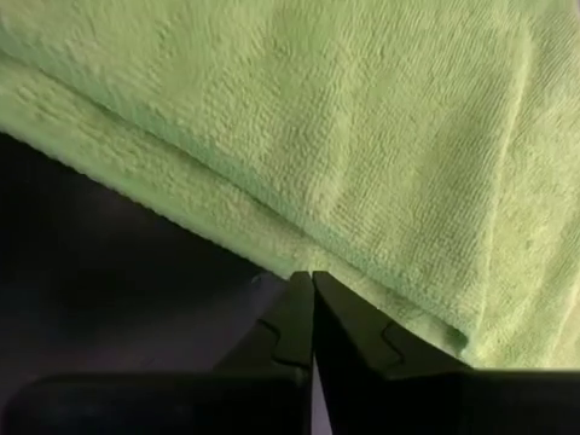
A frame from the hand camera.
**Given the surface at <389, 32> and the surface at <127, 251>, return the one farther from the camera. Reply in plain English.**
Farther: the surface at <389, 32>

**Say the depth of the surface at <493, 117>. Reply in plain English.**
The surface at <493, 117> sits about 0.155 m away.

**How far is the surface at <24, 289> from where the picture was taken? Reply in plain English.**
I'd say 0.086 m.

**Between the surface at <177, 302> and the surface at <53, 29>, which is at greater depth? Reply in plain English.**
The surface at <177, 302> is the farther one.

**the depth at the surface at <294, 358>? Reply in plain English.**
It's about 0.061 m away.

